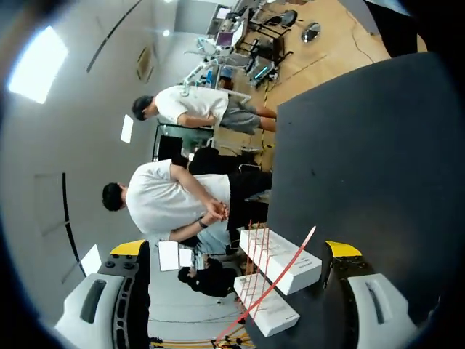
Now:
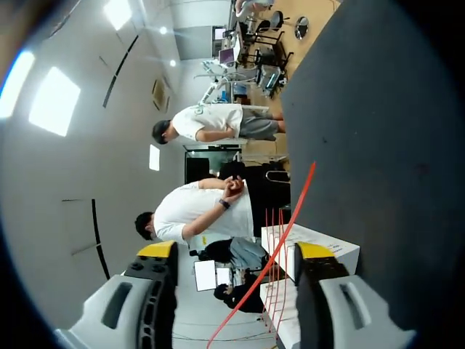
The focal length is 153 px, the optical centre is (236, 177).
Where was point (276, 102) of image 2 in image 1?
[260, 94]
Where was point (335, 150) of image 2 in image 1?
[321, 185]
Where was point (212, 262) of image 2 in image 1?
[175, 243]
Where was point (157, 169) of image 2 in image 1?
[128, 141]
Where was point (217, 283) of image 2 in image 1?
[180, 265]
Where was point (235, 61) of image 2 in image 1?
[232, 46]
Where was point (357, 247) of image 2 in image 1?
[320, 264]
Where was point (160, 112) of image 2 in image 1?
[141, 82]
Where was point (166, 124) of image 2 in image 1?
[148, 101]
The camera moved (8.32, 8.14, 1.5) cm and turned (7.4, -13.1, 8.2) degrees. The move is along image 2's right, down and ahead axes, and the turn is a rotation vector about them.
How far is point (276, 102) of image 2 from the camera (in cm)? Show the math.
Match in image 1: (260, 94)
Lens distortion: too large to triangulate
Estimated depth ≈ 236.8 cm
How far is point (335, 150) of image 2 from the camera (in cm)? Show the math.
Match in image 1: (321, 185)
Lens distortion: too large to triangulate
Estimated depth ≈ 26.9 cm
